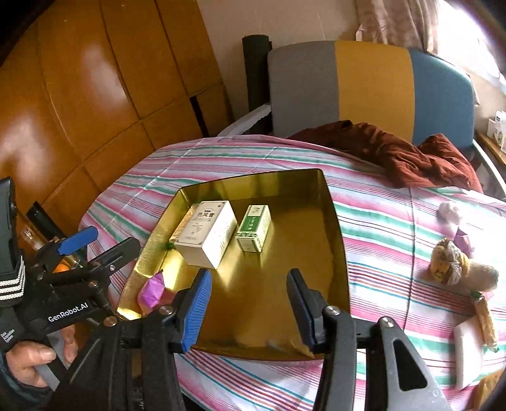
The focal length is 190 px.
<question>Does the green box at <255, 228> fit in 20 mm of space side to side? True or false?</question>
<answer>false</answer>
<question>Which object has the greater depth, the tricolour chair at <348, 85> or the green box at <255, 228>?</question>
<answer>the tricolour chair</answer>
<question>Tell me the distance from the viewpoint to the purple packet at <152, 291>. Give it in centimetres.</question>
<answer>approximately 22.9 cm</answer>
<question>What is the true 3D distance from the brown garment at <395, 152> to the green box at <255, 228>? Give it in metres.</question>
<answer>approximately 0.325 m</answer>
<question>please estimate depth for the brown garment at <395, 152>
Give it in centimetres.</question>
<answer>approximately 29.1 cm</answer>
